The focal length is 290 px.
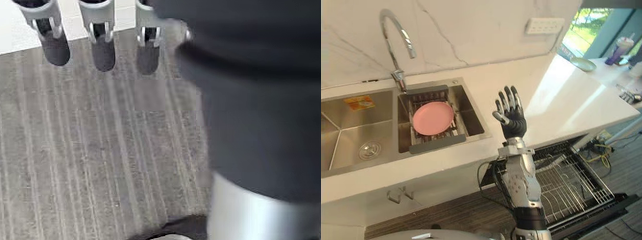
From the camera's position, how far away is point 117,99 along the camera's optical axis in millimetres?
613

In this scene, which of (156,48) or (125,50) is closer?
(156,48)

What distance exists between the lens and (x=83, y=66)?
624 mm

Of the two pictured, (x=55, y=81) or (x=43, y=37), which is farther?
(x=55, y=81)

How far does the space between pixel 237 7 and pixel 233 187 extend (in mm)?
70

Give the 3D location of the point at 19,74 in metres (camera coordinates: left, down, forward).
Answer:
(0.310, -0.101, 0.619)

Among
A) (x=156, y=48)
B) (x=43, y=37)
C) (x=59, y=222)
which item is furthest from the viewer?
(x=59, y=222)

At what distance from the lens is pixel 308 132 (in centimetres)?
7.7

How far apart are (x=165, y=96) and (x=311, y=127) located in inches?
21.44

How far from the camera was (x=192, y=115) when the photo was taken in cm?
61.4

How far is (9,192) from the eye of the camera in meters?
0.579

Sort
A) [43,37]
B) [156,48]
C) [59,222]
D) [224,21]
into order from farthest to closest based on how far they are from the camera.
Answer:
1. [59,222]
2. [156,48]
3. [43,37]
4. [224,21]

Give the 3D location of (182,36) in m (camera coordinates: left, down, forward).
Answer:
(-0.048, -0.187, 0.638)

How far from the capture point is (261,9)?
2.26 inches

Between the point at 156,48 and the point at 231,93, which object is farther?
the point at 156,48

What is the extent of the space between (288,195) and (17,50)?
0.670 m

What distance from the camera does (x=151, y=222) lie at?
580 mm

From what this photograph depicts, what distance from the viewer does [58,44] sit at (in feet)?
0.509

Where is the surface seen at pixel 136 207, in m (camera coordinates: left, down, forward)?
(0.049, 0.170, 0.582)

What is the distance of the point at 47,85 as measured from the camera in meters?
0.616

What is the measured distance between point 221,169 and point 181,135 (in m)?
0.509

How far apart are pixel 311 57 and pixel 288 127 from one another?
0.019 metres
